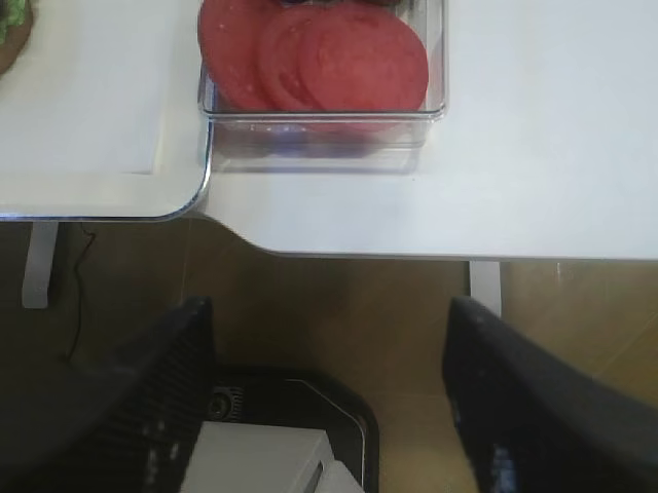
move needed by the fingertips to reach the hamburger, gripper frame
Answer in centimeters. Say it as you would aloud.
Left by twenty centimetres, up by eight centimetres, forward by twenty-four centimetres
